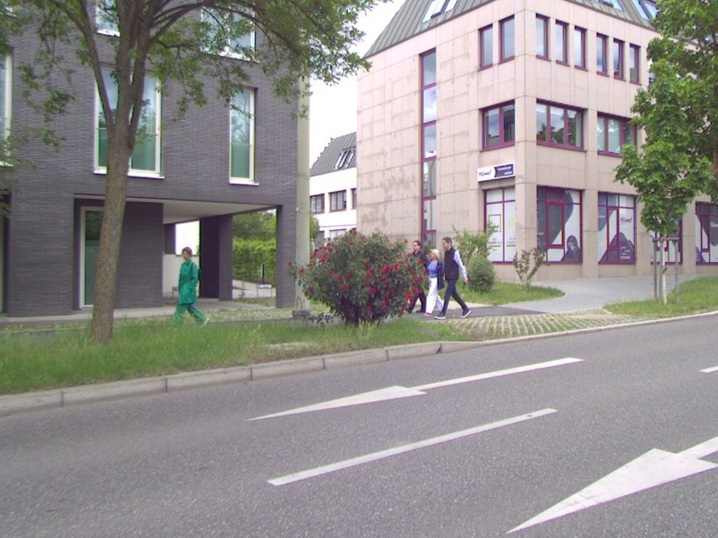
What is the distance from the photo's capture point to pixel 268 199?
19621mm

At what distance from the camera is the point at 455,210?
28.9m

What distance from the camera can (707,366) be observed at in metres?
8.10

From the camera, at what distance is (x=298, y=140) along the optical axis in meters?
14.8

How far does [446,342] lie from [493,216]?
18798 mm

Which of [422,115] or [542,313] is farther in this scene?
[422,115]

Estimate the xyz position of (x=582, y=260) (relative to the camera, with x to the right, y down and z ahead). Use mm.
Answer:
(9311, -328, 27752)

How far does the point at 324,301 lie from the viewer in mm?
11846

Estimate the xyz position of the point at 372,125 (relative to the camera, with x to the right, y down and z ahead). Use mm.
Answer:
(705, -7102, 34424)

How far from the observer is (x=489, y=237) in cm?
2777

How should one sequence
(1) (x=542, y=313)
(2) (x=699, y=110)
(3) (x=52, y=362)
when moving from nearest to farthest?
1. (3) (x=52, y=362)
2. (1) (x=542, y=313)
3. (2) (x=699, y=110)

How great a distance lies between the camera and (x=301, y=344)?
28.5 feet

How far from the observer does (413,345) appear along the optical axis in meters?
9.19

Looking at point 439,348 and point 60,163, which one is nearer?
point 439,348

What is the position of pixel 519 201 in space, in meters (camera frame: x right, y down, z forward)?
(6.25, -2.52, 25.80)

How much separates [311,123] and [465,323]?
5.58 m

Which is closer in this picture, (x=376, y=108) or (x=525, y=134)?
(x=525, y=134)

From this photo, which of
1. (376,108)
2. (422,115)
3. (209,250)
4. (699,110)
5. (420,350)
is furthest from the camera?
(376,108)

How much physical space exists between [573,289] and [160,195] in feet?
42.8

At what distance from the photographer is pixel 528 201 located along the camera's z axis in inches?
1003

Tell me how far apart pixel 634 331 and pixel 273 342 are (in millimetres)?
6468

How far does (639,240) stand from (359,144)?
14.7 m

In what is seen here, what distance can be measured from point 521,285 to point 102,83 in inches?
652
